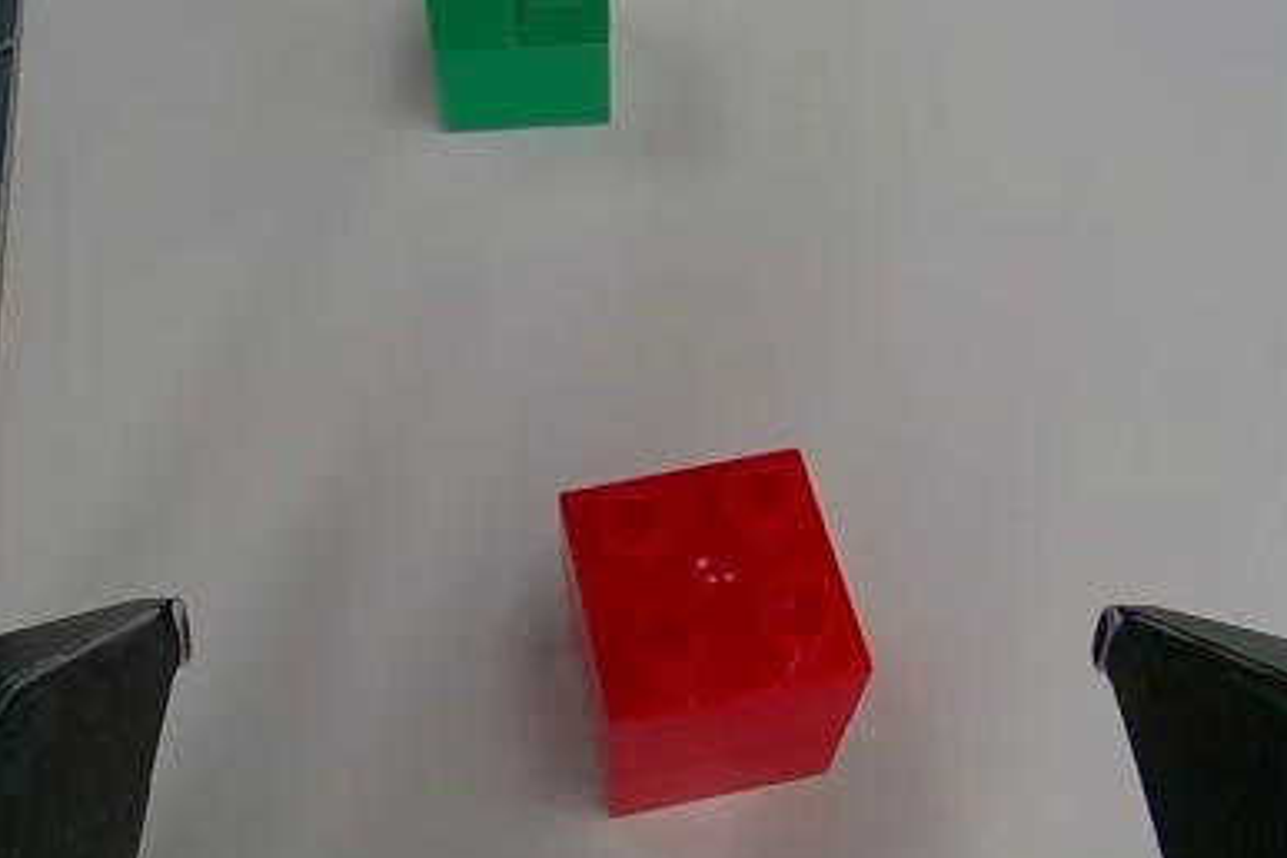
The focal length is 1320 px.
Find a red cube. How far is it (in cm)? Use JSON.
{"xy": [710, 610], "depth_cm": 14.8}
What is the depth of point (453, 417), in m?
0.206
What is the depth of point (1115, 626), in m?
0.100
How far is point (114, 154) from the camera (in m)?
0.240
